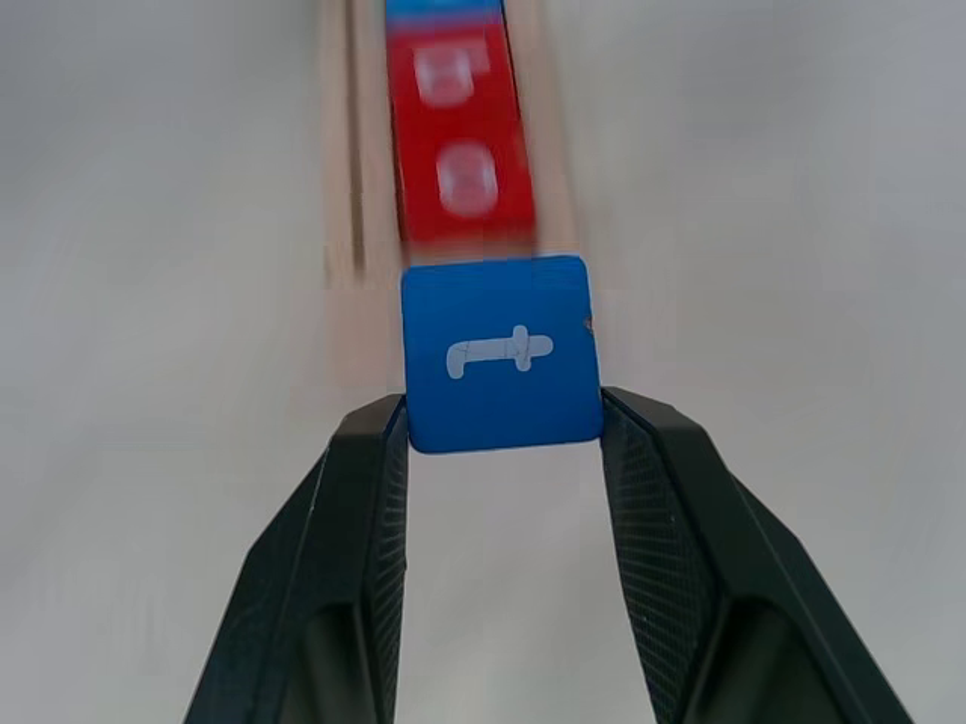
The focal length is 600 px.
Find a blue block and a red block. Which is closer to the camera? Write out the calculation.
Blue block: at (498, 335), depth ≈ 9.7 cm
Red block: at (461, 147), depth ≈ 15.1 cm
Compare the depths: 9.7 < 15.1
Closer: blue block
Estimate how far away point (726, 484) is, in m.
0.07
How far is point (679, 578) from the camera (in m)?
0.07
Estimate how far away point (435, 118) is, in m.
0.15
